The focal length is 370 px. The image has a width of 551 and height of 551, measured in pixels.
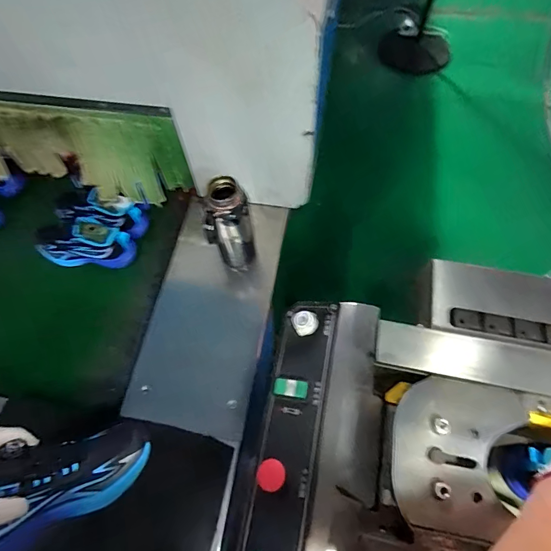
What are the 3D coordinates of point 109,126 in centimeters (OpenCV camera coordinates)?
(-34.9, -31.2, 78.6)

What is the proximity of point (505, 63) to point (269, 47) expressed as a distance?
1.68 m

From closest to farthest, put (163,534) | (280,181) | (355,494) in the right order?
(355,494) → (163,534) → (280,181)

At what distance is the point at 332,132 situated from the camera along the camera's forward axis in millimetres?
2169

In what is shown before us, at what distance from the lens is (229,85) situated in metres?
0.66

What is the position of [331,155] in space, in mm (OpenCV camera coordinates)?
(331, -716, 2228)

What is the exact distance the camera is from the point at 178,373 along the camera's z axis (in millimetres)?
744

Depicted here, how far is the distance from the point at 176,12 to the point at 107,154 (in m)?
0.38

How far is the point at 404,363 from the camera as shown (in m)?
0.46

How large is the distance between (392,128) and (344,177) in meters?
0.38

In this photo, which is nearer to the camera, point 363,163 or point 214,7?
point 214,7

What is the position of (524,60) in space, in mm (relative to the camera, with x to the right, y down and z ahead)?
(1105, -954, 1659)

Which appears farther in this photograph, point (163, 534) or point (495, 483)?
point (163, 534)

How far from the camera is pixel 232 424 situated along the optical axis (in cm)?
68.5

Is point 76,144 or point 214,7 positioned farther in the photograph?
point 76,144

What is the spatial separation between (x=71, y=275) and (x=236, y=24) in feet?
2.42

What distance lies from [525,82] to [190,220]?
1.72m

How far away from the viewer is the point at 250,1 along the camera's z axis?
51.4 cm

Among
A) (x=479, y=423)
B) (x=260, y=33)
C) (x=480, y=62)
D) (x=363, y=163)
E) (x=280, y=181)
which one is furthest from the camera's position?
(x=363, y=163)

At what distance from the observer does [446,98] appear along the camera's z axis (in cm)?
186.6

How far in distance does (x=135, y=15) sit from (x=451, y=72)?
1746 mm

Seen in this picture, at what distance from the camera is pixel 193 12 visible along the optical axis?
0.56m

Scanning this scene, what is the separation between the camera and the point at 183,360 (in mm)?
758
